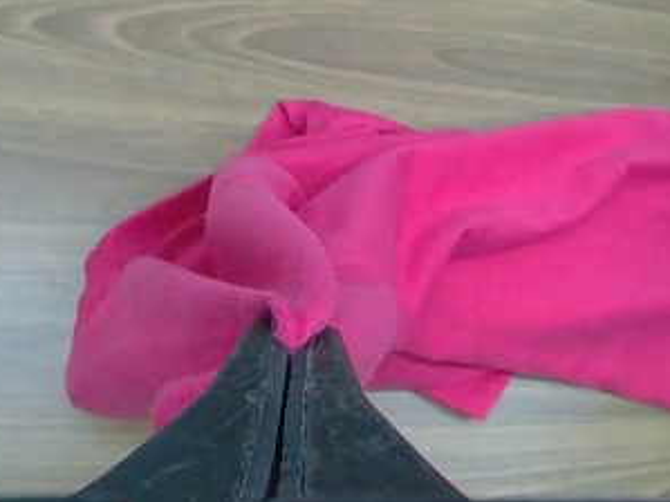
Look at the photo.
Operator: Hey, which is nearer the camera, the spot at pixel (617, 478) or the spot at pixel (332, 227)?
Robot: spot at pixel (332, 227)
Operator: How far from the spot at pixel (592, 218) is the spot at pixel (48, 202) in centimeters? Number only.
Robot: 24.5
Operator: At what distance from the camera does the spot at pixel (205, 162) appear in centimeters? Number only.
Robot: 38.7
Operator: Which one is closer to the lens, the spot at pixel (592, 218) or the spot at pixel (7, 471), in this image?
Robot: spot at pixel (7, 471)
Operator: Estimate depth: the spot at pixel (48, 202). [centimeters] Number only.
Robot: 36.8
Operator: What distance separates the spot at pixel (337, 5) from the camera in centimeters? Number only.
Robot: 41.7
